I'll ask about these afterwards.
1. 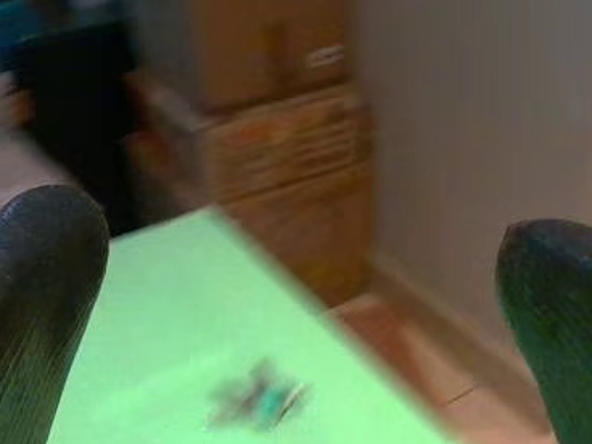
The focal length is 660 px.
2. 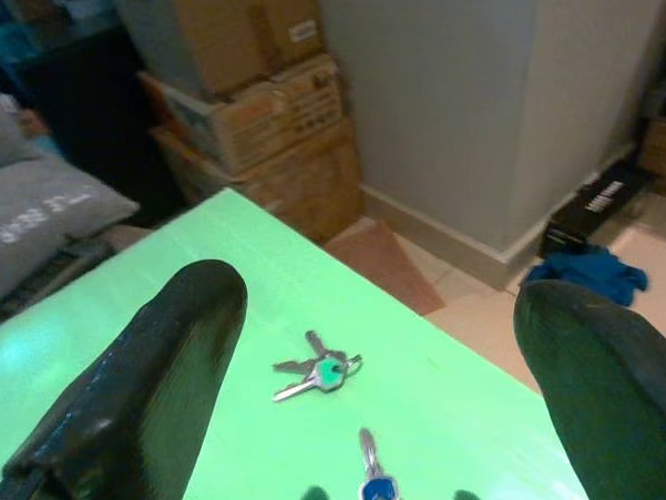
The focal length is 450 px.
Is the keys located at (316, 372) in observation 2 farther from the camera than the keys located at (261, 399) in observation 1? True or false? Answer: False.
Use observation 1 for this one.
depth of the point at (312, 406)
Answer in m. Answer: 0.438
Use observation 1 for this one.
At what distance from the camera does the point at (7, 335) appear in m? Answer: 0.067
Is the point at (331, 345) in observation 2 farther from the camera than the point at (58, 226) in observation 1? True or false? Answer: True.
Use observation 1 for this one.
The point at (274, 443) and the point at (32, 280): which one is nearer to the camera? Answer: point at (32, 280)
